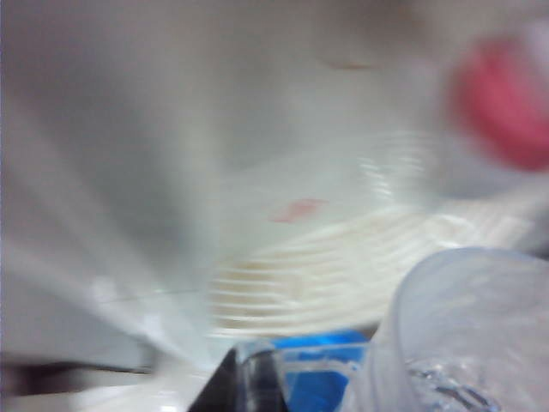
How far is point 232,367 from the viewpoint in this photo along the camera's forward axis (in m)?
0.09
